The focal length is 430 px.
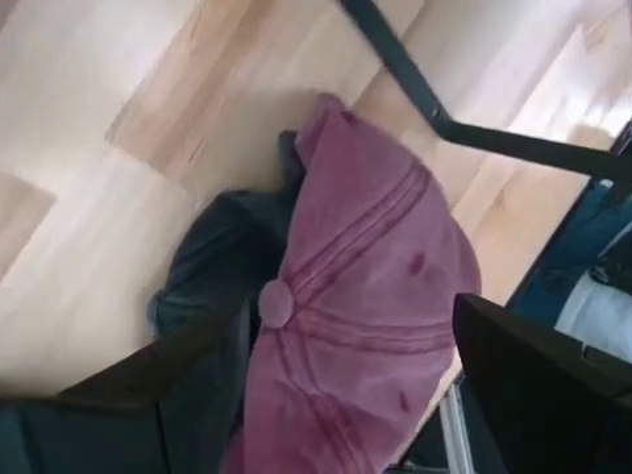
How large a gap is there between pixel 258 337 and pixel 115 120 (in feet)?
0.335

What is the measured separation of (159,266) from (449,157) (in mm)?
210

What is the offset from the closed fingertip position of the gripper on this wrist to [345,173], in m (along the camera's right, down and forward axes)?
(0.000, -0.043, 0.044)

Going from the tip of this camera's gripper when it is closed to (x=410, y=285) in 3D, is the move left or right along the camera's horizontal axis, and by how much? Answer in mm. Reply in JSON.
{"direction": "right", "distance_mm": 26}

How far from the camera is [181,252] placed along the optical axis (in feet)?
0.651

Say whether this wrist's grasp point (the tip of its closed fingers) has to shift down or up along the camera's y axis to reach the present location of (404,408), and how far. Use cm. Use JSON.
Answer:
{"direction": "down", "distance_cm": 4.9}

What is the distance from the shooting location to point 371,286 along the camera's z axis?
0.153 m

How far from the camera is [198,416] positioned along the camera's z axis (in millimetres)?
73

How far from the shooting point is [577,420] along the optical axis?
64mm

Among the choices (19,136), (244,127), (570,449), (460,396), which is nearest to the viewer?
(570,449)

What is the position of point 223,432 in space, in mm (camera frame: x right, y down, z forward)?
(-19, 40, 86)

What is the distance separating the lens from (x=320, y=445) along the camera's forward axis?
16.5cm

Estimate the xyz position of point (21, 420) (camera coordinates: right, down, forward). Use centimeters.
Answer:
(-2.4, 1.5, 3.5)

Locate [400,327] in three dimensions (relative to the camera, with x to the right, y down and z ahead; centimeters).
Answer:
(3.2, 3.4, 16.0)

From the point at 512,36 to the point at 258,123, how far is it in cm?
20.6

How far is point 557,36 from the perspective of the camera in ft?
1.076

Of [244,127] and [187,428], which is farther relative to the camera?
[244,127]

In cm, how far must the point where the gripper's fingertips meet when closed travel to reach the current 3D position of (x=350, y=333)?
4.9

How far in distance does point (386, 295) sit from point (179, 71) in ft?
0.402

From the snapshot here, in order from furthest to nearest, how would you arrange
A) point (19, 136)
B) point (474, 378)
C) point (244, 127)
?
point (244, 127) > point (19, 136) > point (474, 378)

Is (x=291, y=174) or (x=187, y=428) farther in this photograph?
(x=291, y=174)

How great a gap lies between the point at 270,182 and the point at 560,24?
269 mm

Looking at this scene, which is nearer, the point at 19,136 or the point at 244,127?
the point at 19,136

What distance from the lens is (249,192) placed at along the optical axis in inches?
7.26

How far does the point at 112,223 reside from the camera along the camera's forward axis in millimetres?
182

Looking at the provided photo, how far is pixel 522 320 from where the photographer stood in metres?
0.087

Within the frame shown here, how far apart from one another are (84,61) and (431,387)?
0.187 m
